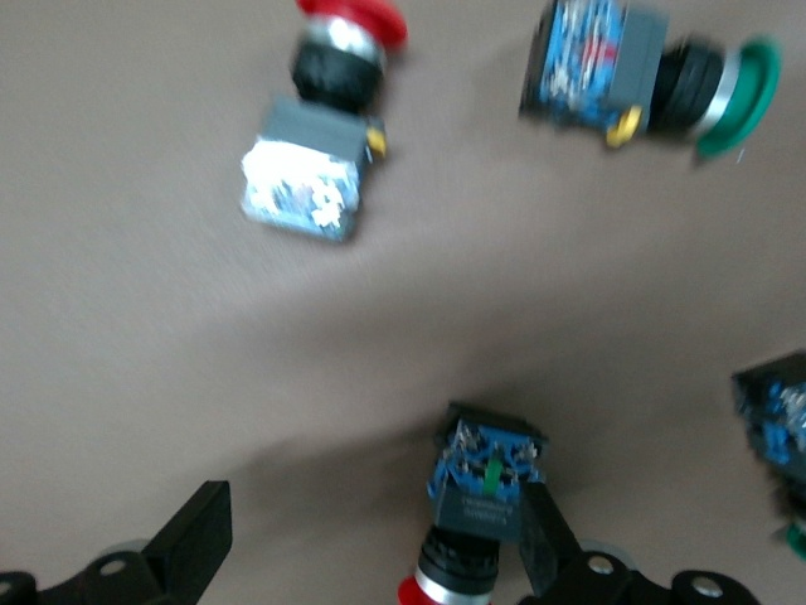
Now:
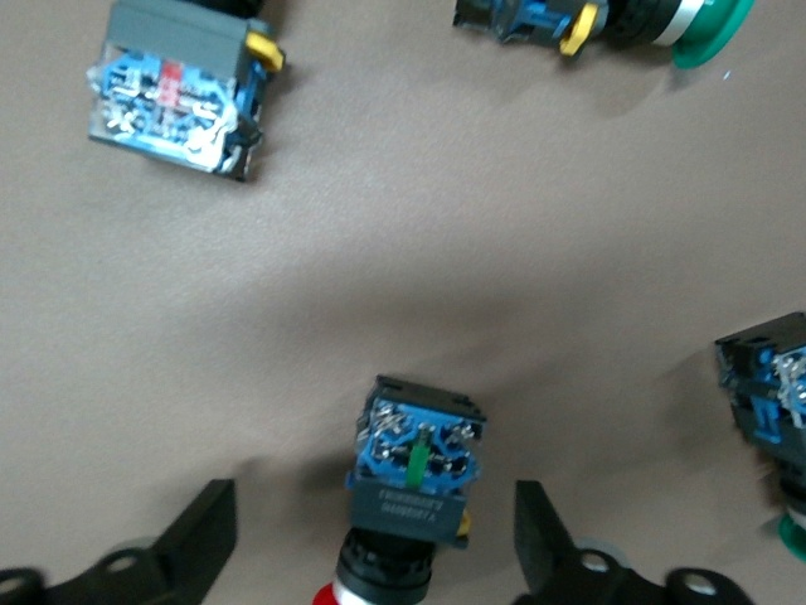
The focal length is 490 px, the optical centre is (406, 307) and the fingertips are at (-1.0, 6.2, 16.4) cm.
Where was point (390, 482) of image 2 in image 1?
[470, 491]
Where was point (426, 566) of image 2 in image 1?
[495, 561]
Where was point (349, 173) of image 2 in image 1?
[428, 233]
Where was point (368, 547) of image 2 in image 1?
[448, 545]
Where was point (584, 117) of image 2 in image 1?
[625, 191]
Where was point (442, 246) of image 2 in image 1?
[503, 292]
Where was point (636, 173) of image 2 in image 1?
[667, 235]
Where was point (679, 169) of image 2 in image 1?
[702, 233]
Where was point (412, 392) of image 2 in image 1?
[487, 416]
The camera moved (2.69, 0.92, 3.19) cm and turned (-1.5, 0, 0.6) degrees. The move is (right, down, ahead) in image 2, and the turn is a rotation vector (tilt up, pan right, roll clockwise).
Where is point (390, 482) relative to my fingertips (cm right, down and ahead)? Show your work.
In image 1: (470, 491)
Lens distortion: small
Without the rotation = (470, 491) rotated by (1.5, 0, -0.6) degrees = (471, 476)
Disparity in x = 471 - 390 = 81 px
Pixels from centre = 471 - 406 = 65 px
Depth = (focal length * move right - pixels from centre * move ahead) / disparity = (490 * 2.69 - 65 * 3.19) / 81 = (1318.1 - 207.35) / 81 = 1110.75 / 81 = 13.7 cm
Right of the camera = (x - centre x) * depth / focal length = (390 - 406) * 13.7 / 490 = -0.4 cm
Down from the camera = (y - centre y) * depth / focal length = (482 - 307) * 13.7 / 490 = 4.9 cm
From the fingertips = (right, down, depth) - fingertips = (-0.4, 4.9, 13.7) - (-1.0, 6.2, 16.4) = (0.6, -1.3, -2.7) cm
Would closing now pinch that exact spot? maybe
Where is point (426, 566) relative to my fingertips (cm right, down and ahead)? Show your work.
In image 1: (495, 561)
Lens distortion: small
Without the rotation = (495, 561) rotated by (1.5, 0, -0.6) degrees = (496, 544)
Disparity in x = 496 - 426 = 70 px
Pixels from centre = 496 - 406 = 90 px
Depth = (focal length * move right - pixels from centre * move ahead) / disparity = (490 * 2.69 - 90 * 3.19) / 70 = (1318.1 - 287.1) / 70 = 1031 / 70 = 14.7 cm
Right of the camera = (x - centre x) * depth / focal length = (426 - 406) * 14.7 / 490 = 0.6 cm
Down from the camera = (y - centre y) * depth / focal length = (566 - 307) * 14.7 / 490 = 7.8 cm
From the fingertips = (right, down, depth) - fingertips = (0.6, 7.8, 14.7) - (-1.0, 6.2, 16.4) = (1.6, 1.6, -1.7) cm
Would closing now pinch that exact spot? maybe
